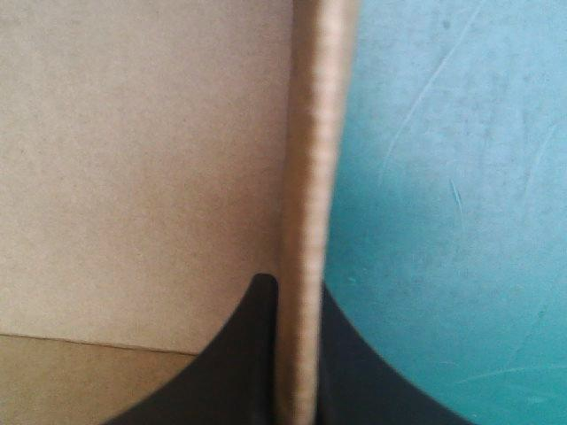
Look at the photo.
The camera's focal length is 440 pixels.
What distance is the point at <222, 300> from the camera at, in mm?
164 mm, roughly.
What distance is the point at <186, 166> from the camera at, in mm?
154 mm, roughly.
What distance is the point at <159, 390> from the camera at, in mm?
67 mm, roughly.
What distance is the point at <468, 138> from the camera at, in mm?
149 mm, roughly.
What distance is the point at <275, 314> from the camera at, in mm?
99 mm, roughly.
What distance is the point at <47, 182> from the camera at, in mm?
159 mm, roughly.
